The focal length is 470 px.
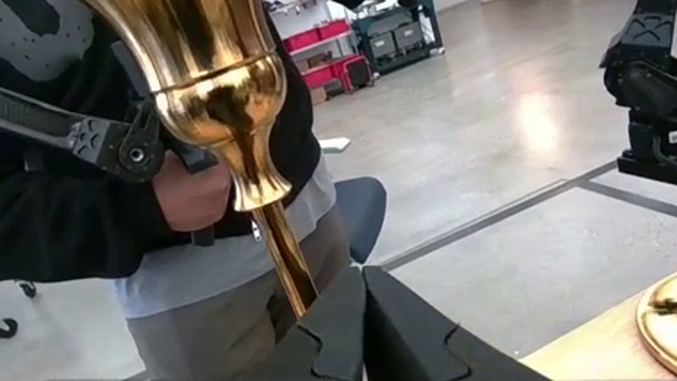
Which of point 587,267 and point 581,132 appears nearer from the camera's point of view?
point 587,267

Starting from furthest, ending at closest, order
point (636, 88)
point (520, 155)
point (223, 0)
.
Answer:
point (520, 155) > point (636, 88) > point (223, 0)

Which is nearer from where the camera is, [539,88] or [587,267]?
[587,267]

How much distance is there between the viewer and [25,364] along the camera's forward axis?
88.44 inches

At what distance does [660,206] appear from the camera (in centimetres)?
181.6

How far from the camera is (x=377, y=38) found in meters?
4.963

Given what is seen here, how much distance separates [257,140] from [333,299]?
0.039m

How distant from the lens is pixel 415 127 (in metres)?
3.640

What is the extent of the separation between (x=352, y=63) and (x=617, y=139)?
9.453ft

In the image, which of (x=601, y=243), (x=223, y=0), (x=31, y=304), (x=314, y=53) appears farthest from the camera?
(x=314, y=53)

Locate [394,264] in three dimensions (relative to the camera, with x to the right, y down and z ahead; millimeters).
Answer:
(234, 315, 1998)

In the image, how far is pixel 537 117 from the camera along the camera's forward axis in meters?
3.034

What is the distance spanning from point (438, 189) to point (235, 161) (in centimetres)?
247.9

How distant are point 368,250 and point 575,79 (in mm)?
2869

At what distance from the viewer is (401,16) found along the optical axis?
4.987 metres

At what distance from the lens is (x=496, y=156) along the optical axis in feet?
8.749

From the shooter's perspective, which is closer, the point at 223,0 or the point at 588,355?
the point at 223,0

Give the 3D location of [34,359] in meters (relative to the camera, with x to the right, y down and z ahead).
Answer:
(-1.538, 0.854, 2.253)

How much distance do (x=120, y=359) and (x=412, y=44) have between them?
4204 mm

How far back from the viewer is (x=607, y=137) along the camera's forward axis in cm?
247.6

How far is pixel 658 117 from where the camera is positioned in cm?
53.1

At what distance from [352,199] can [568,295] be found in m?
0.756

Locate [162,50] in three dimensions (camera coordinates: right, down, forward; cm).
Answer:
(-3.8, -3.0, 10.0)
